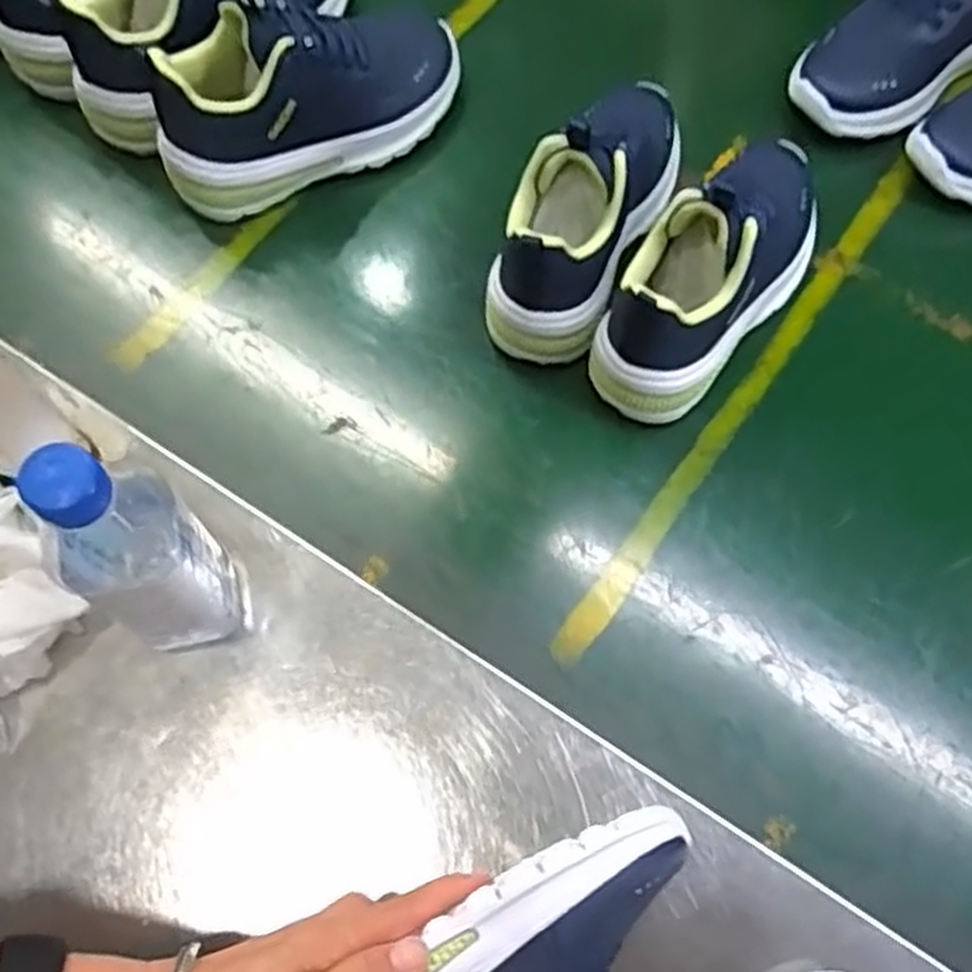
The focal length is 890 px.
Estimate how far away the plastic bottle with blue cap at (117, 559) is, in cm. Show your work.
Opposite edges: (40, 447), (213, 644)
True size ≈ 12.8 cm
Apparent size = √((213 − 40)² + (644 − 447)²) = 262 px
Distance from the camera = focal length × true size ÷ apparent size = 890 × 12.8 ÷ 262 = 43.5 cm
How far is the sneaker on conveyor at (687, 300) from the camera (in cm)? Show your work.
Opposite edges: (802, 148), (614, 410)
True size ≈ 19.9 cm
Apparent size = √((802 − 614)² + (410 − 148)²) = 322 px
Distance from the camera = focal length × true size ÷ apparent size = 890 × 19.9 ÷ 322 = 55.0 cm
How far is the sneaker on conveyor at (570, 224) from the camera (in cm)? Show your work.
Opposite edges: (651, 82), (505, 354)
True size ≈ 19.9 cm
Apparent size = √((651 − 505)² + (354 − 82)²) = 309 px
Distance from the camera = focal length × true size ÷ apparent size = 890 × 19.9 ÷ 309 = 57.3 cm
